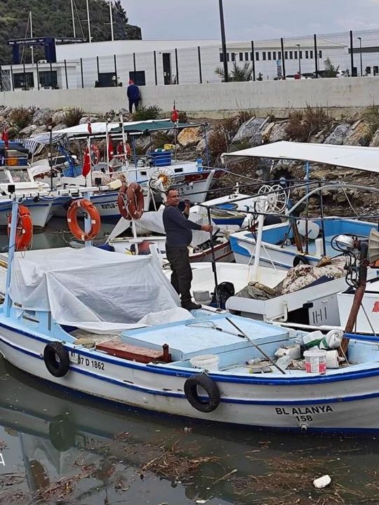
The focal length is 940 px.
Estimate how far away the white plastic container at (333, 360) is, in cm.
1053.9
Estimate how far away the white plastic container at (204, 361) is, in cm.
1069.5
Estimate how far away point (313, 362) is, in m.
10.297
